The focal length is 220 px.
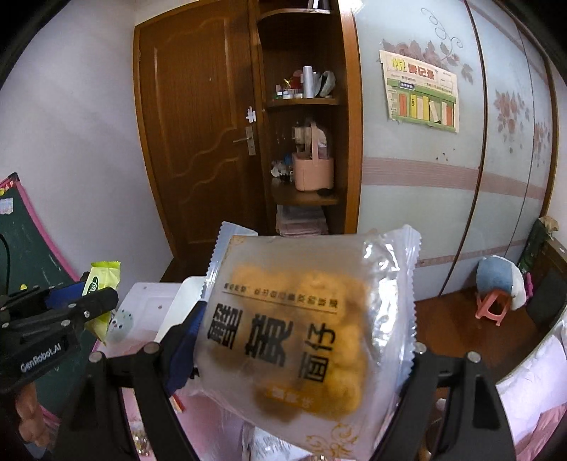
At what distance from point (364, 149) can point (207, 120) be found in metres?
1.002

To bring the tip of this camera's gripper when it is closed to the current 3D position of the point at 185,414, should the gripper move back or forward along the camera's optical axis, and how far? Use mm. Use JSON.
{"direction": "forward", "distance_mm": 128}

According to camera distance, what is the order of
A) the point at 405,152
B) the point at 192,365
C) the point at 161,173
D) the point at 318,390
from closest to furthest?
the point at 318,390
the point at 192,365
the point at 405,152
the point at 161,173

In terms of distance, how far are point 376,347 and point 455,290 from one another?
5.519 feet

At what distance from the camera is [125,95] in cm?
87.0

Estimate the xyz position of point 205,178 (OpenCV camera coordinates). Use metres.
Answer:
(-0.544, -0.450, 1.375)

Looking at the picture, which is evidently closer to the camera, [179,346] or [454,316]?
[179,346]

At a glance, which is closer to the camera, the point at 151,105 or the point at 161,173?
the point at 151,105

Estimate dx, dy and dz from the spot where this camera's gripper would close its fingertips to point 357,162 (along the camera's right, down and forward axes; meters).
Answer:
(0.267, -0.335, 0.596)

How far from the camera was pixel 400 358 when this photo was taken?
0.063 metres

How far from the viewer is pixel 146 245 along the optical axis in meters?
1.299

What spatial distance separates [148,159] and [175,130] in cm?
29.4

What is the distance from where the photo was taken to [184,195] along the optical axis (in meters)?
1.432

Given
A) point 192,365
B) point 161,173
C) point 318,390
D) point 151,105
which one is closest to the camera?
point 318,390

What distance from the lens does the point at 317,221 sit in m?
1.194

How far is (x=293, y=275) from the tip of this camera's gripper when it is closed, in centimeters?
5.1

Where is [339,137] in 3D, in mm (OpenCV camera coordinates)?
(217, -422, 764)

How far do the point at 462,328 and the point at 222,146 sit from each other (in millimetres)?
1962

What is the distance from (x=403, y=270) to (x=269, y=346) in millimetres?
60

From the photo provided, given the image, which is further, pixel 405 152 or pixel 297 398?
pixel 405 152

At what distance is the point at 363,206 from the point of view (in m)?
0.843

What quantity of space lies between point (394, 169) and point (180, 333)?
899 millimetres

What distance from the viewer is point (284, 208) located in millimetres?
1303

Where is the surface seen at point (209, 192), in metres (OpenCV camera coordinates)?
(-0.524, -0.365, 1.431)

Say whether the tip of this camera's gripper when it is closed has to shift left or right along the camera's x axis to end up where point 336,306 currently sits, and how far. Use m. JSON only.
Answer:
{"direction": "right", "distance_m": 0.017}

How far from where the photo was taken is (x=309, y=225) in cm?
118.1

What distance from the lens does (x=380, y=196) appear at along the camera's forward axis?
2.690 ft
